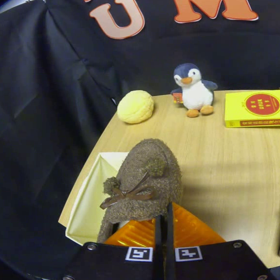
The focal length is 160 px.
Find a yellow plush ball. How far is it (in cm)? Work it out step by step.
Location: (135, 106)
Opposite edges: (118, 103), (153, 111)
Size in the image = sqrt((153 - 118)^2 + (111 - 103)^2) = 36 px
Real size ≈ 15.5 cm
Depth = focal length * real size / size in the image = 160 * 15.5 / 36 = 68.9 cm
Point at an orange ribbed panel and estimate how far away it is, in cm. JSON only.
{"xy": [195, 231], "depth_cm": 9.0}
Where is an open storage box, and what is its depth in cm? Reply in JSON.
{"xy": [90, 197], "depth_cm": 34.7}
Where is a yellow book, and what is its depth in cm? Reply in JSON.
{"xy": [260, 108], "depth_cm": 47.6}
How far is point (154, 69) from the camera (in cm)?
83.7
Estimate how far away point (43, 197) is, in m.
0.71
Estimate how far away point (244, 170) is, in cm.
41.1
